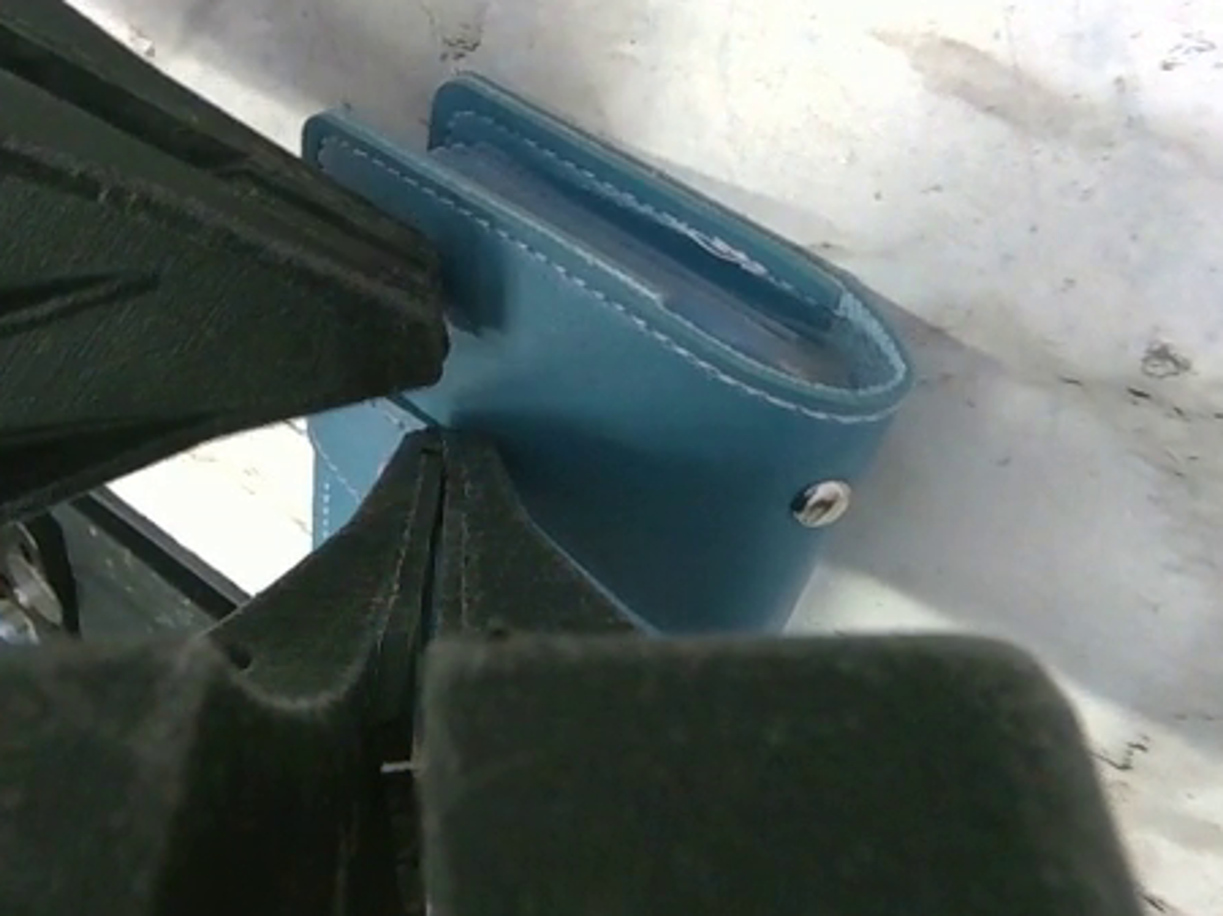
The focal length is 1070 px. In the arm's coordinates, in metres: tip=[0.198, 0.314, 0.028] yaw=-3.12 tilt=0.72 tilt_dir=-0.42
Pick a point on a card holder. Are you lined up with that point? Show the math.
Card holder: at (688, 390)
Spot straight below the gripper: (539, 392)
Offset right in the picture ≈ 0.036 m
Offset up in the picture ≈ 0.029 m
Picture right, in the arm's axes = (cos(yaw), sin(yaw)) = (cos(-3.12), sin(-3.12)) = (-1.000, -0.022)
Picture up, in the arm's axes = (-sin(yaw), cos(yaw)) = (0.022, -1.000)
Move = offset right · picture right + offset up · picture up = 0.036 · (-1.000, -0.022) + 0.029 · (0.022, -1.000) = (-0.035, -0.030) m
Target = tip + move = (0.198, 0.314) + (-0.035, -0.030) = (0.163, 0.284) m
Distance to move = √((-0.035)² + (-0.030)²) = 0.046 m
Lined up (within 0.02 m)? 0.046 ≥ 0.02, so no
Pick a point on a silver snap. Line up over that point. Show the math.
Silver snap: at (822, 501)
Spot straight below the gripper: (539, 392)
Offset right in the picture ≈ 0.050 m
Offset up in the picture ≈ 0.020 m (measured parallel to the ground, though from here the point appears below the landing spot)
Picture right, in the arm's axes = (cos(yaw), sin(yaw)) = (cos(-3.12), sin(-3.12)) = (-1.000, -0.022)
Picture up, in the arm's axes = (-sin(yaw), cos(yaw)) = (0.022, -1.000)
Move = offset right · picture right + offset up · picture up = 0.050 · (-1.000, -0.022) + 0.020 · (0.022, -1.000) = (-0.050, -0.021) m
Target = tip + move = (0.198, 0.314) + (-0.050, -0.021) = (0.148, 0.293) m
Distance to move = √((-0.050)² + (-0.021)²) = 0.054 m
Lined up to begin with (within 0.02 m)? 0.054 ≥ 0.02, so no
